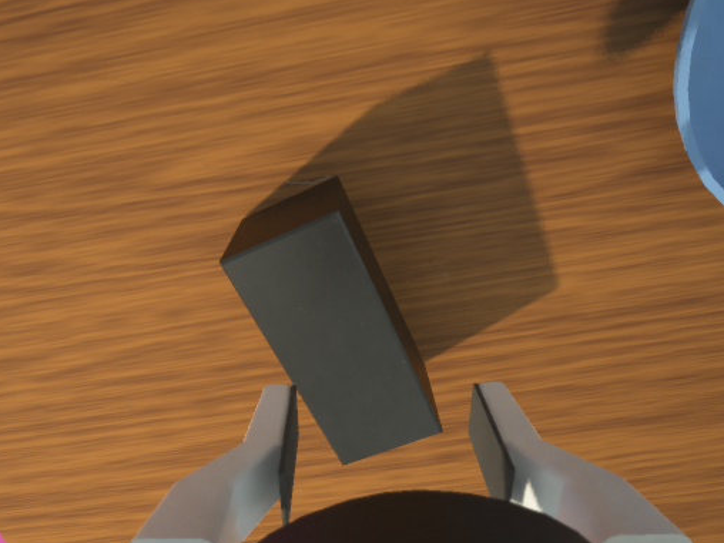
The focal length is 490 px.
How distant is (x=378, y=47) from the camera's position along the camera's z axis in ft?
0.569

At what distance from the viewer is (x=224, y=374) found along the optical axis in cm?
22.7

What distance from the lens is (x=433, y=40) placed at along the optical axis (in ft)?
0.569

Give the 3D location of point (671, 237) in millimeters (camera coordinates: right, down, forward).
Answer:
(126, -14, 209)

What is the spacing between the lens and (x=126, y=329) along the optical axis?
21.5 centimetres

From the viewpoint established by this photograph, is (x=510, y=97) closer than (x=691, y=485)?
Yes

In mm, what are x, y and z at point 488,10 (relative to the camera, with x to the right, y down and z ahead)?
(42, -88, 170)

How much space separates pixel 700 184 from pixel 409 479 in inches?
7.42

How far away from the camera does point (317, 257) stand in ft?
0.510

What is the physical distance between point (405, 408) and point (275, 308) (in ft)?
0.202

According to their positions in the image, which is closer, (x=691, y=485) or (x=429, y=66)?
(x=429, y=66)

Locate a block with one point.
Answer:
(332, 321)

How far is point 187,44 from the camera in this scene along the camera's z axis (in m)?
0.170

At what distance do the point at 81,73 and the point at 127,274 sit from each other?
0.079 meters

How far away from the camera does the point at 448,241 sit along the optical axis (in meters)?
0.205

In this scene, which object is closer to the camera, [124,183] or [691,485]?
[124,183]

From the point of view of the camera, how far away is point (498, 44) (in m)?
0.175

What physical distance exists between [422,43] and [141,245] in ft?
0.438
